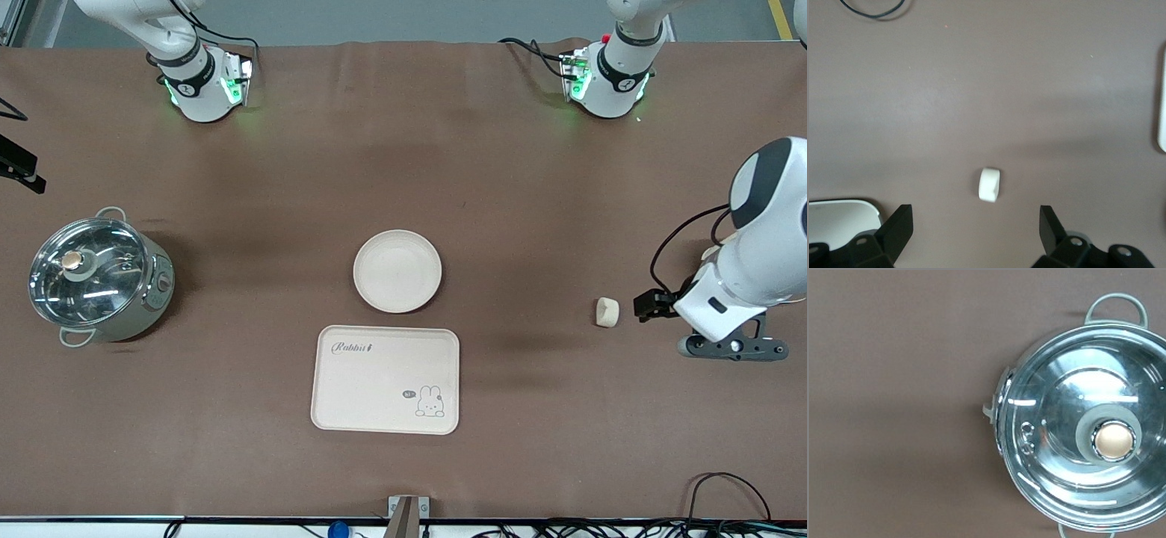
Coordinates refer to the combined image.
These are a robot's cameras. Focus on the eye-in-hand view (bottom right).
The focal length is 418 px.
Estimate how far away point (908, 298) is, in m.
0.599
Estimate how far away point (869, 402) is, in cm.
61.8
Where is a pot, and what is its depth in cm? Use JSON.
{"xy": [1107, 438], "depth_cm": 42.1}
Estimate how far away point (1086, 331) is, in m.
0.468
